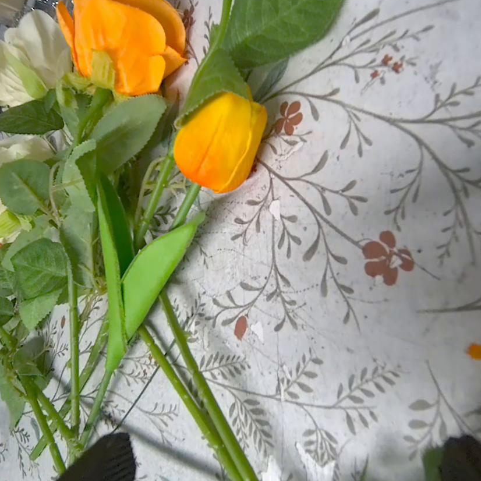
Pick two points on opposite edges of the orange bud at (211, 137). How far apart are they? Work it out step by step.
Physical span ≈ 3.3 cm
Edge pixels: (183, 126), (255, 155)
Span in pixels = √((255 - 183)² + (155 - 126)²) = 78 px
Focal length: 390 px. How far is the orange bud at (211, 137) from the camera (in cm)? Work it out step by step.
Distance = focal length × physical span / span in pixels = 390 × 3.3 / 78 = 16.5 cm
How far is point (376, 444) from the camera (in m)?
0.14
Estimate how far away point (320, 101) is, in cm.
17.1
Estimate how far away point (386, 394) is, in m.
0.14
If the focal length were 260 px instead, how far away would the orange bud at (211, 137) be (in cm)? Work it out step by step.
Distance = focal length × physical span / span in pixels = 260 × 3.3 / 78 = 11.0 cm
